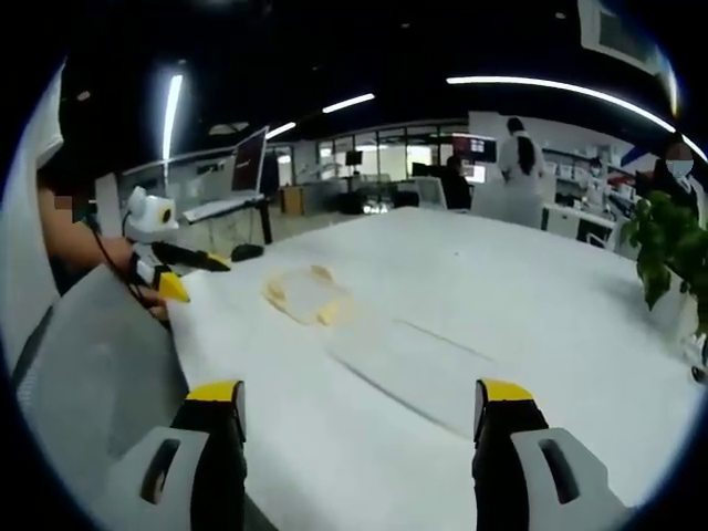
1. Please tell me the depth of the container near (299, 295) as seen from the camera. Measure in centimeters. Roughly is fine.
approximately 40 centimeters
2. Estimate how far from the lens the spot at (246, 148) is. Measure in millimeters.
approximately 756 millimeters
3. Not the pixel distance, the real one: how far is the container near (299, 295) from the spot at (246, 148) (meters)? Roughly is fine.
approximately 0.72 meters
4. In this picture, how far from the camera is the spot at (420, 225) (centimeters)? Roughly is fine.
approximately 87 centimeters
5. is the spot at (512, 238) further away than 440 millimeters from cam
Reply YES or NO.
YES
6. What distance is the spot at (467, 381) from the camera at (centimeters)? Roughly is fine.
approximately 21 centimeters
